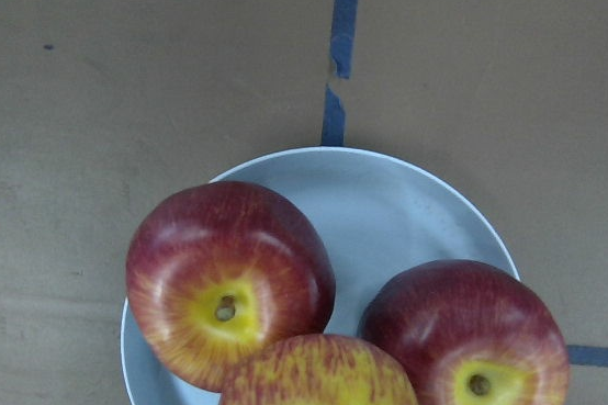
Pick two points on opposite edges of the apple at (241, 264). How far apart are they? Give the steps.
Physical span ~ 7.0 cm
Edges: (139, 326), (310, 224)
Apparent span = sqrt((310 - 139)**2 + (326 - 224)**2) = 199 px
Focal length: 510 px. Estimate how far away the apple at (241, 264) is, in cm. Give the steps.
Distance from the camera = focal length * physical span / apparent span = 510 * 7.0 / 199 = 17.9 cm
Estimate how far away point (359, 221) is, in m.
0.23
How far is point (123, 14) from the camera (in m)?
0.22
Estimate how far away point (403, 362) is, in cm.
18.0
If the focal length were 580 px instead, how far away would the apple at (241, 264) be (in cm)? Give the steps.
Distance from the camera = focal length * physical span / apparent span = 580 * 7.0 / 199 = 20.4 cm
